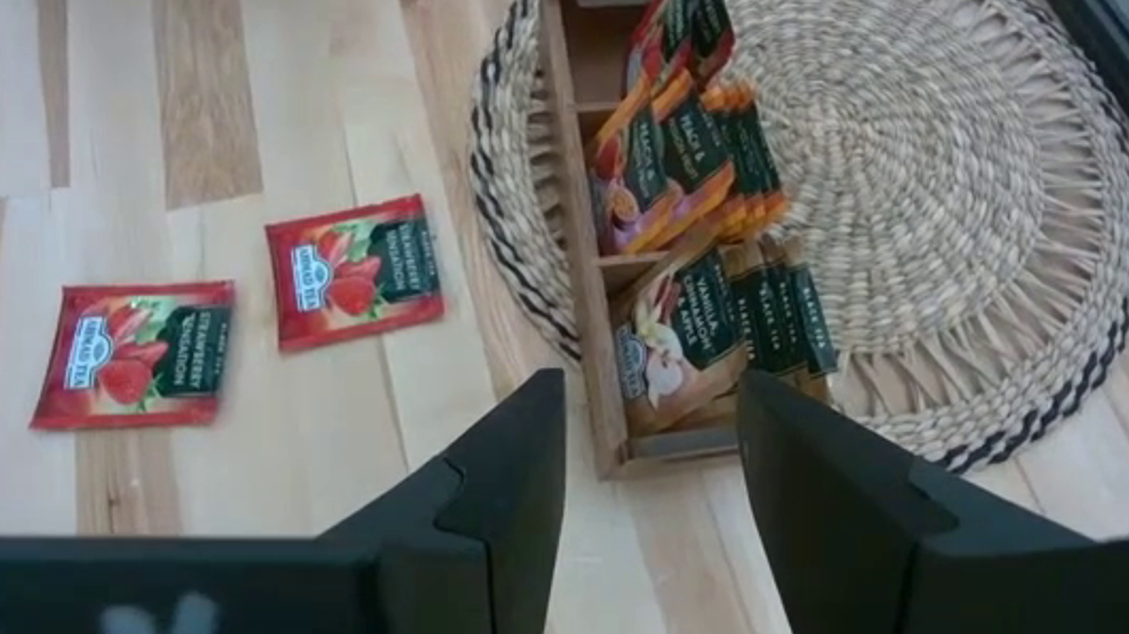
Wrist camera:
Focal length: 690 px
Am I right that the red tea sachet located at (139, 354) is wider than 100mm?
No
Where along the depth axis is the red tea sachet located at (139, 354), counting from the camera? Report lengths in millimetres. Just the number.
304
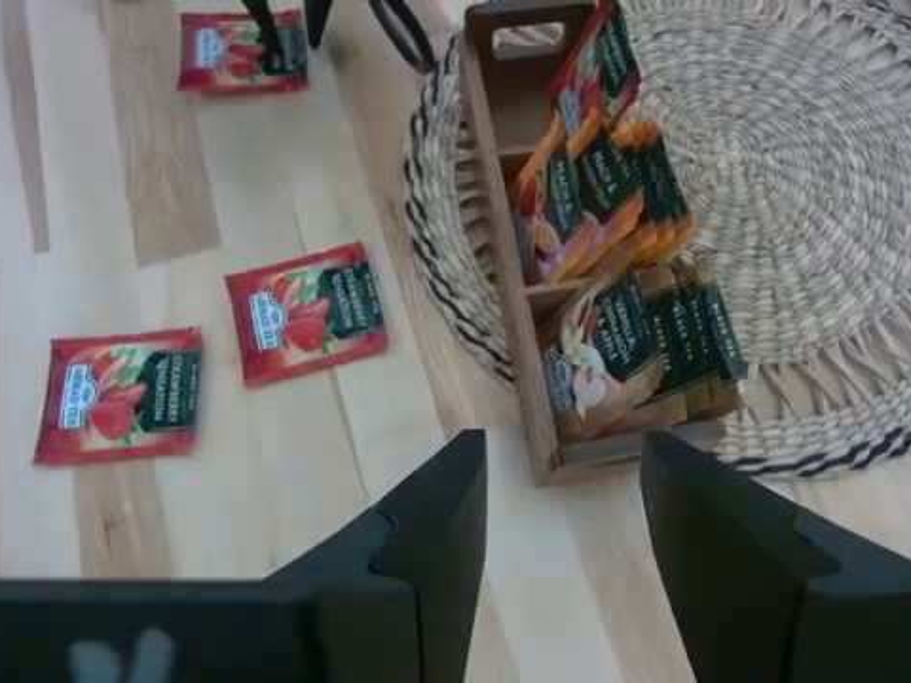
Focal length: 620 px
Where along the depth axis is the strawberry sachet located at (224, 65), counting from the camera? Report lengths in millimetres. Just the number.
382
